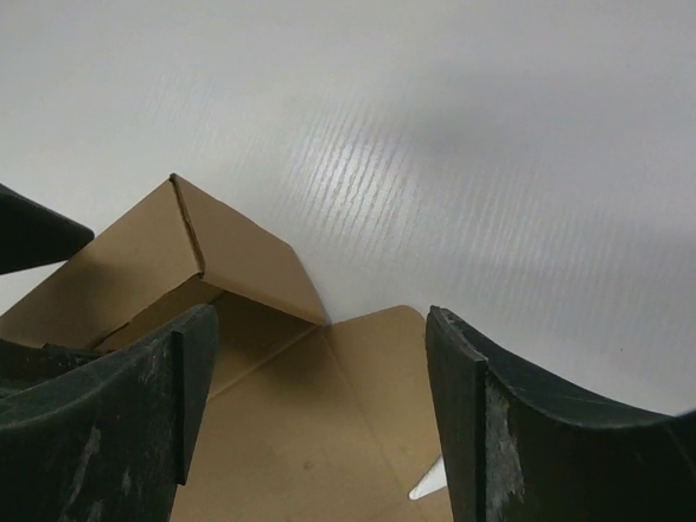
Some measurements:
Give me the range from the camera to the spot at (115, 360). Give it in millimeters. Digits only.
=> 100
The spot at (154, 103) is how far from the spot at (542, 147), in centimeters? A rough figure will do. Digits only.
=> 26
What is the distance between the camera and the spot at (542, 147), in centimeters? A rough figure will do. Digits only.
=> 24
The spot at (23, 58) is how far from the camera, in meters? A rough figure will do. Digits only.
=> 0.44
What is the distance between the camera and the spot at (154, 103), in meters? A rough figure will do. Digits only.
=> 0.36
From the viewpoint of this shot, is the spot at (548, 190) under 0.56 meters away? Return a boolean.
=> true
